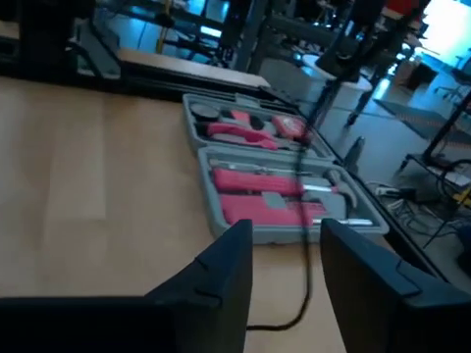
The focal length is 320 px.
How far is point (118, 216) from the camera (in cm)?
26.8
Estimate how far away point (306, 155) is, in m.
0.427
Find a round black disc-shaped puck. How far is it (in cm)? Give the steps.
Position in the image: (205, 112)
Endpoints: (191, 110), (219, 114)
Span in the image = sqrt((219 - 191)^2 + (114 - 110)^2) = 28 px
Actual span ≈ 3.8 cm
Depth = focal length * actual span / span in the image = 320 * 3.8 / 28 = 43.4 cm
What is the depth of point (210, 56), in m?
2.719
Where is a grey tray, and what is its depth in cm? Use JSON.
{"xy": [270, 234], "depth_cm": 28.8}
